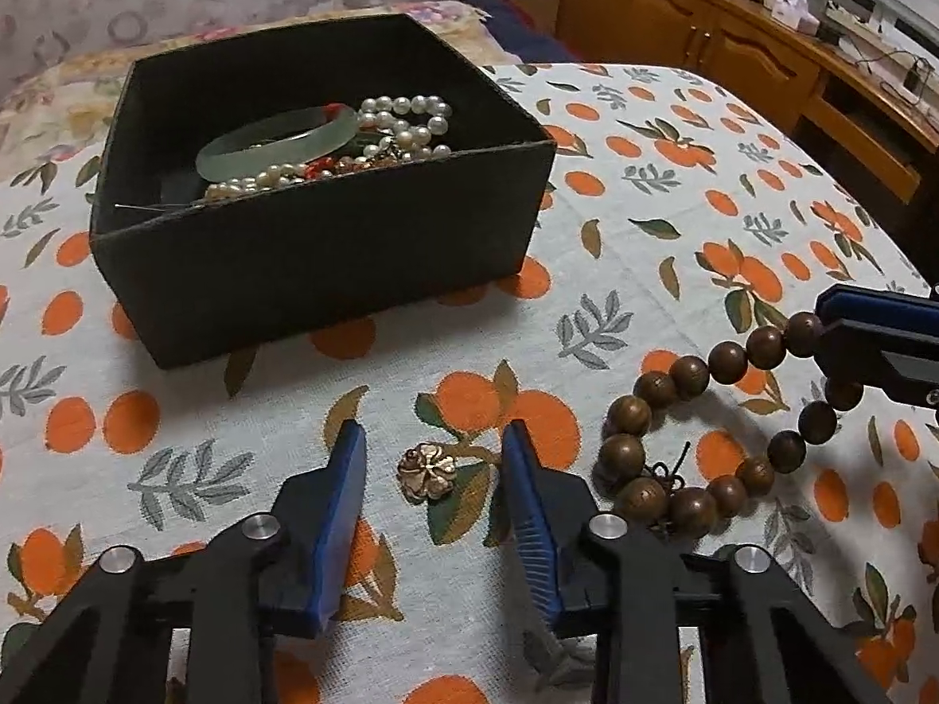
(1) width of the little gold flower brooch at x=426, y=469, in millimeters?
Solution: 15mm
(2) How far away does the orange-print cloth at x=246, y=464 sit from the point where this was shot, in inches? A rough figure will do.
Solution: 5in
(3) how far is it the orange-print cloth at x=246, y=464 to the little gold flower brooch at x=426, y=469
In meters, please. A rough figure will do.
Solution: 0.05m
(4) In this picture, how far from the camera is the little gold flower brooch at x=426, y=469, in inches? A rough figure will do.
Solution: 5in
